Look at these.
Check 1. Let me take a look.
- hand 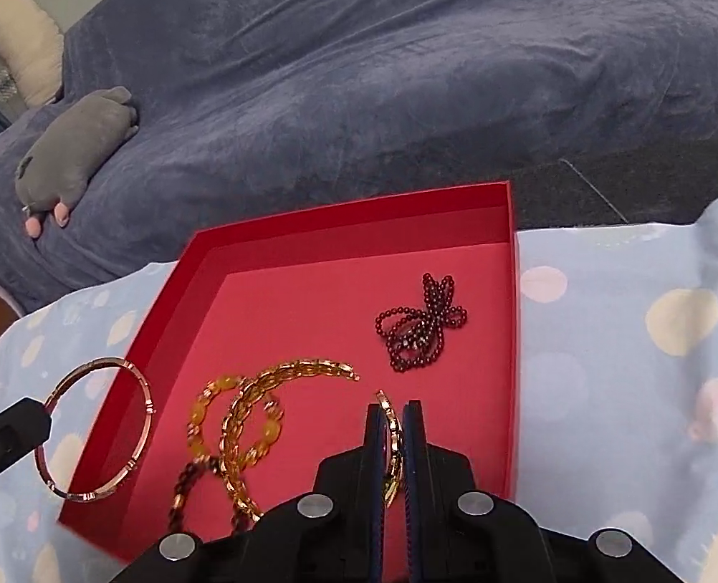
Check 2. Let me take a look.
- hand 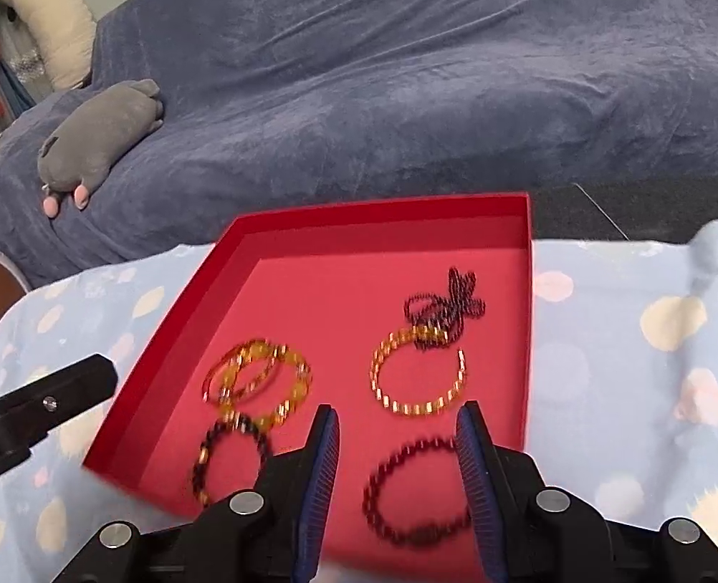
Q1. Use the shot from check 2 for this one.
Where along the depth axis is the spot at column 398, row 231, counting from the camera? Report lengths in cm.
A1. 34 cm

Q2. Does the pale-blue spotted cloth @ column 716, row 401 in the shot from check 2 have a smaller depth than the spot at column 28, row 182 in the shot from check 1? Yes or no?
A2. yes

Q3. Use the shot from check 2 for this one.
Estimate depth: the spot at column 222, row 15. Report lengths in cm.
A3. 114 cm

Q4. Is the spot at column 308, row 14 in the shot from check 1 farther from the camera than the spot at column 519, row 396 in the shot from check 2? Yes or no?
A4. yes

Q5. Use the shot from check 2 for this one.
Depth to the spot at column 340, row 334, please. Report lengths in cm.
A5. 31 cm

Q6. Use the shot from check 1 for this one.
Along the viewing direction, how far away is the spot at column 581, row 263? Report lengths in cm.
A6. 25 cm

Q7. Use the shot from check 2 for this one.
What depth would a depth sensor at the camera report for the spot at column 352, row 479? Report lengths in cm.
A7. 22 cm

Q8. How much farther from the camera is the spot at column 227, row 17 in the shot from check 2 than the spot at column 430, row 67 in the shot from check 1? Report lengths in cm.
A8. 44 cm

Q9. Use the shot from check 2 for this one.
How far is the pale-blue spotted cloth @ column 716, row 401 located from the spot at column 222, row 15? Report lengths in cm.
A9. 147 cm

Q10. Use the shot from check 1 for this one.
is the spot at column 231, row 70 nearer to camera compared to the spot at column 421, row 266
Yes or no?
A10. no

